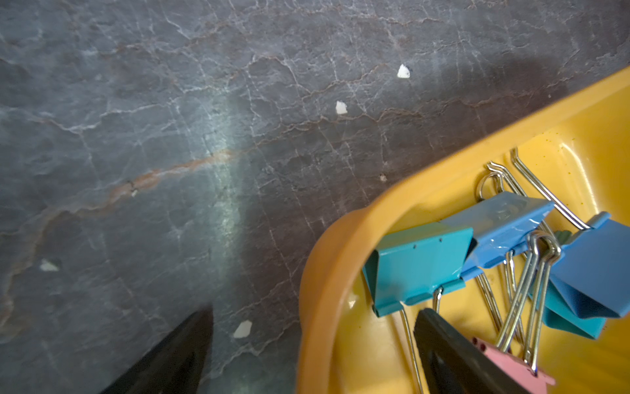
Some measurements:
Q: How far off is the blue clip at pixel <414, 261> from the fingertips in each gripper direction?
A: right 1.8 in; up 0.7 in; forward 0.5 in
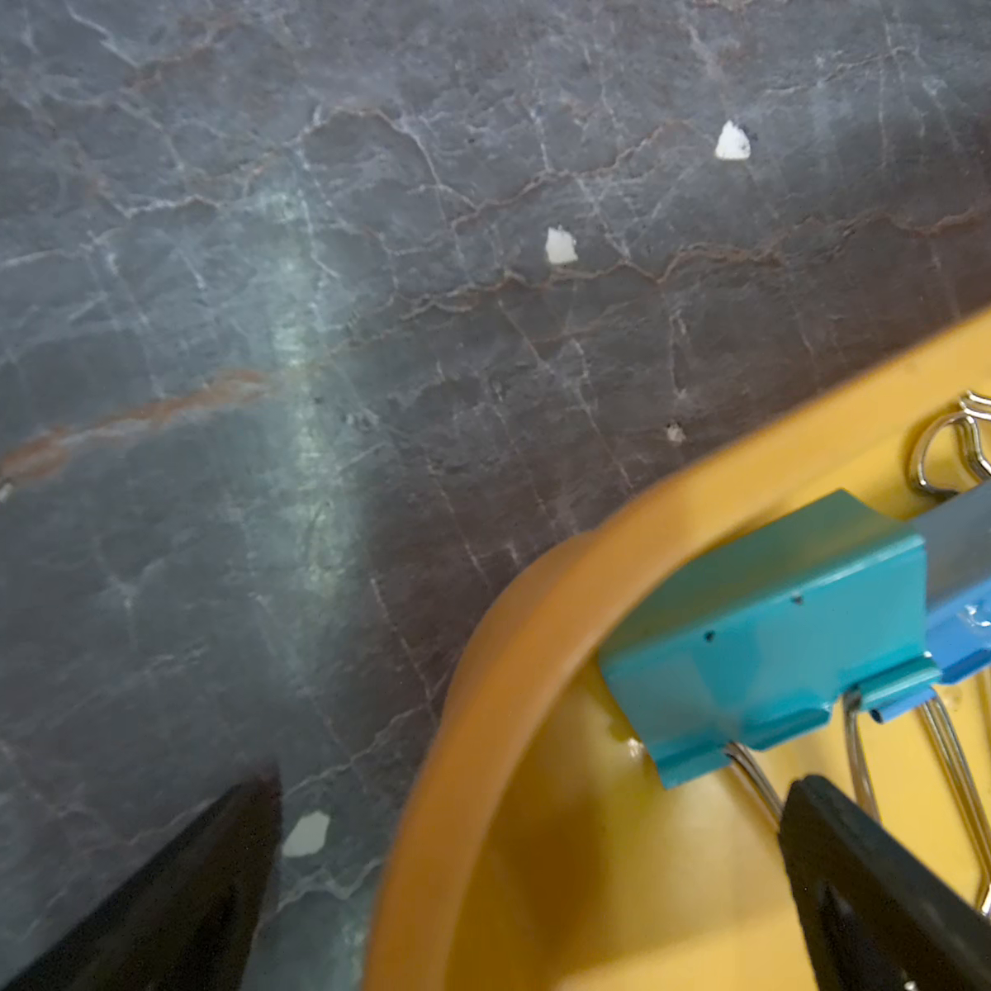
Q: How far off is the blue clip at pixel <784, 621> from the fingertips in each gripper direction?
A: right 1.7 in; up 1.1 in; forward 0.4 in
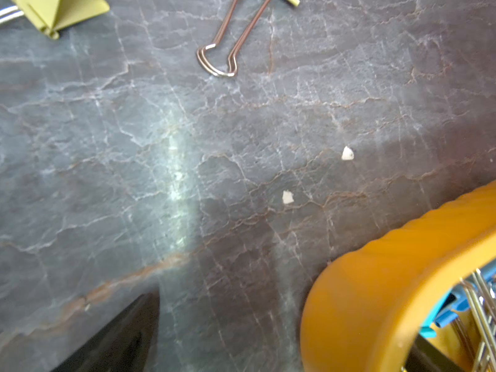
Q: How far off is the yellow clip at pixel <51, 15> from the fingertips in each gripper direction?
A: left 3.6 in; up 4.3 in; forward 2.1 in
